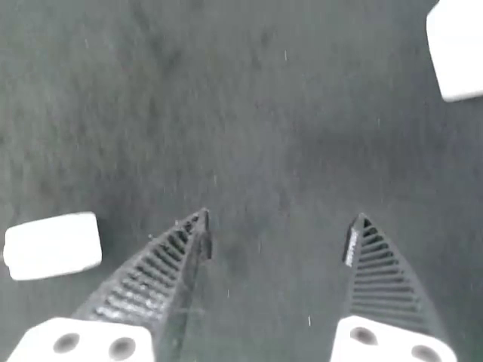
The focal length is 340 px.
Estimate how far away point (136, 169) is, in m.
0.205
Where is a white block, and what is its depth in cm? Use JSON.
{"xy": [57, 245], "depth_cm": 19.0}
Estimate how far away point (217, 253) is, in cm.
19.6
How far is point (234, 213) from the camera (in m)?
0.196
